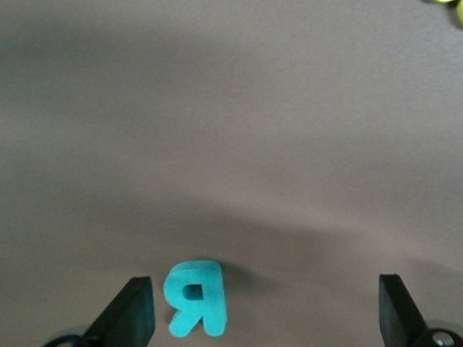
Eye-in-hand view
The teal letter near 194,283 lies at roughly eighteen centimetres from the camera.
